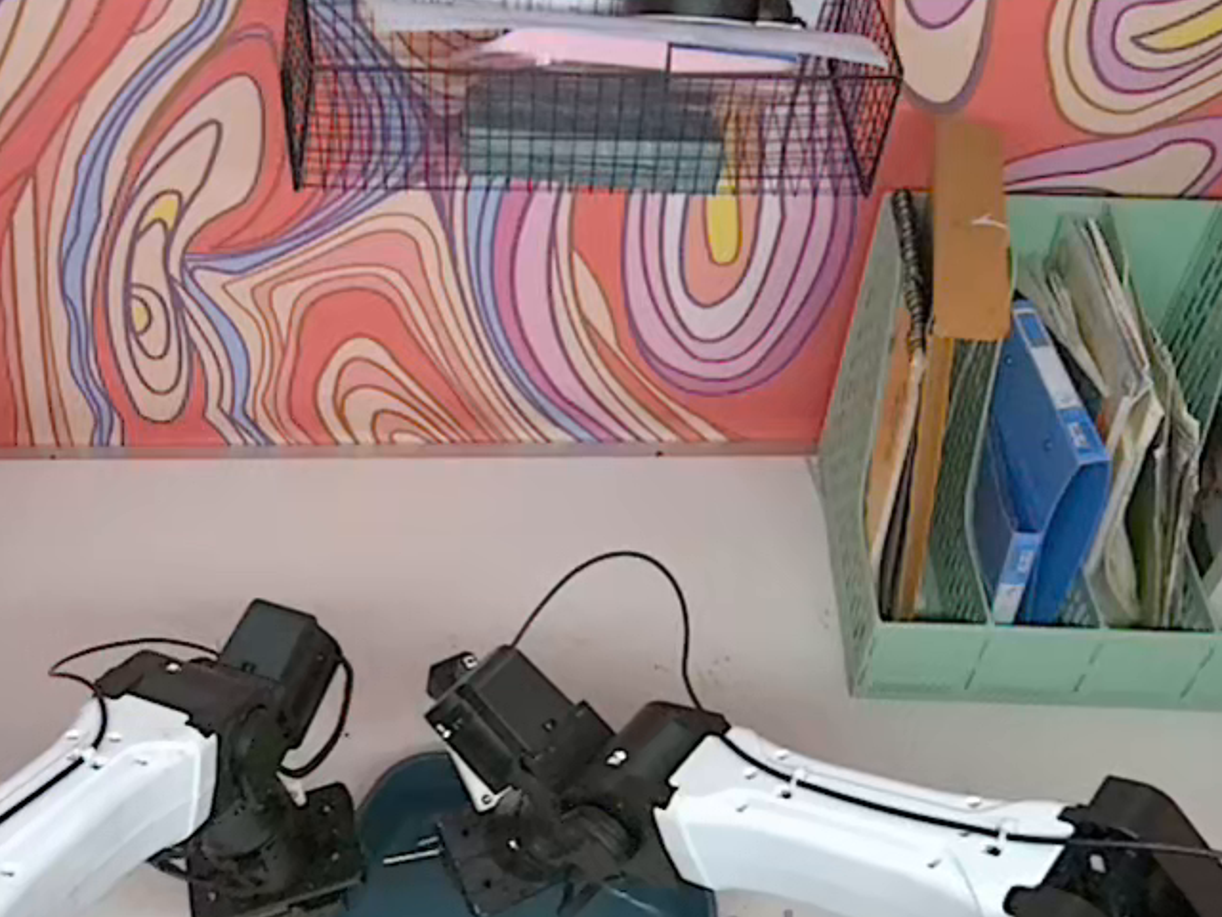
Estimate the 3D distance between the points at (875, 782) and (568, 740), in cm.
17.4
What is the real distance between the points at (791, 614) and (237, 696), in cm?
60.0
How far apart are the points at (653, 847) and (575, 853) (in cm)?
3.8
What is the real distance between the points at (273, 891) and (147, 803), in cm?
20.7
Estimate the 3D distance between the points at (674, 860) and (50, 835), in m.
0.281
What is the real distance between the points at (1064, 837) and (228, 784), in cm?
36.2
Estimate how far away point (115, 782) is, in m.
0.583
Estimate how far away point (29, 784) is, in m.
0.561
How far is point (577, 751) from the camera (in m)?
0.720
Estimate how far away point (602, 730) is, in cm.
72.9
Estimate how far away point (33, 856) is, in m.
0.533
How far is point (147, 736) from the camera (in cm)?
61.7
